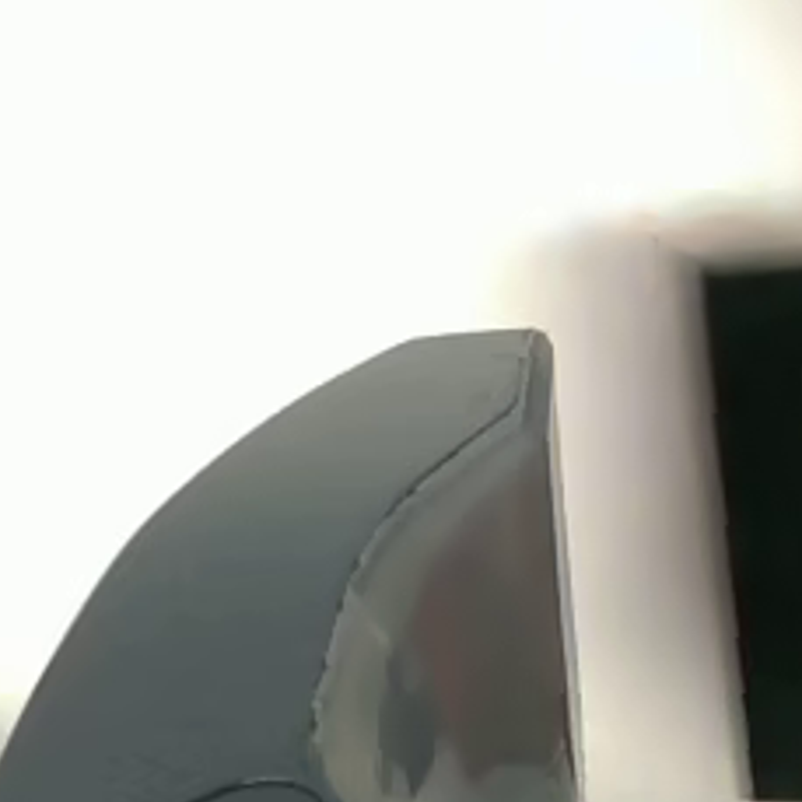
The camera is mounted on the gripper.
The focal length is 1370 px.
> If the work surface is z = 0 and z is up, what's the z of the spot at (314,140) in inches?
Roughly 0.0 inches.
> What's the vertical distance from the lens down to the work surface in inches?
Roughly 7.1 inches.
